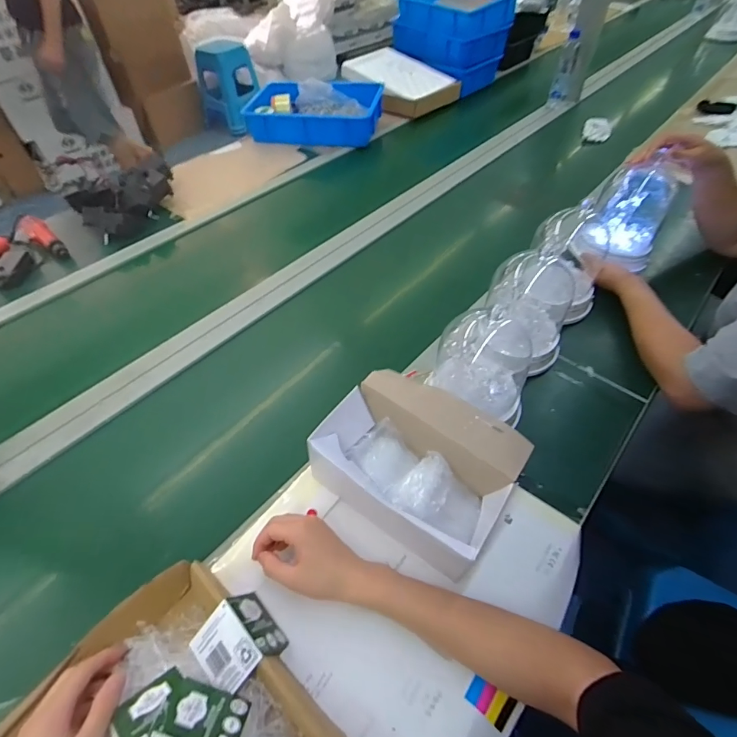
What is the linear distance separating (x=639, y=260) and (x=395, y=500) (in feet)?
2.294

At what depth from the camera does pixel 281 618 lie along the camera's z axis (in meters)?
0.484

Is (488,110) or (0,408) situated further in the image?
(488,110)

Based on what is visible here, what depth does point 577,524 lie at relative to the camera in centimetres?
54.1

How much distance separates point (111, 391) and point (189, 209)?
2.082 ft

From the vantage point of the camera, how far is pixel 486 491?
1.713 ft

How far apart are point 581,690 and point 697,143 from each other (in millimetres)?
835

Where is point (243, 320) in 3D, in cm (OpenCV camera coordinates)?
(-24.5, -9.3, 81.3)

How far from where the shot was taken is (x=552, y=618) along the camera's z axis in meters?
0.467

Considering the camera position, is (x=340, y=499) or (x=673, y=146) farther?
(x=673, y=146)

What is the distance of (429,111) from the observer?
147.1 centimetres

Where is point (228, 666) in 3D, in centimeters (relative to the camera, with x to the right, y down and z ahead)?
(-14.0, 29.8, 41.5)

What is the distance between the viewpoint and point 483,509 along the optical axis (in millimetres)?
523

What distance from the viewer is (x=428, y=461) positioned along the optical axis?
1.753 ft

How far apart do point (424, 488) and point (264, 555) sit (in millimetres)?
207

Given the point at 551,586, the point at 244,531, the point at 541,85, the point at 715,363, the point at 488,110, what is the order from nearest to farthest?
the point at 551,586
the point at 244,531
the point at 715,363
the point at 488,110
the point at 541,85

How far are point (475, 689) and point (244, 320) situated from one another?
674 mm

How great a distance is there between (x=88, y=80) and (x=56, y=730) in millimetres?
2807

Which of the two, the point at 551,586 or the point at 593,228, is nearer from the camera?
the point at 551,586

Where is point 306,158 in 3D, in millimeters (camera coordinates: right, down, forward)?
(-197, -665, 1315)

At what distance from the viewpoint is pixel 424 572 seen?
517 mm

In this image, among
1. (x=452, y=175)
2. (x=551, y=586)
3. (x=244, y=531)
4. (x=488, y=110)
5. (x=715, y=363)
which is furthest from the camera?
(x=488, y=110)

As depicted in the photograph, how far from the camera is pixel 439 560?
0.505 metres
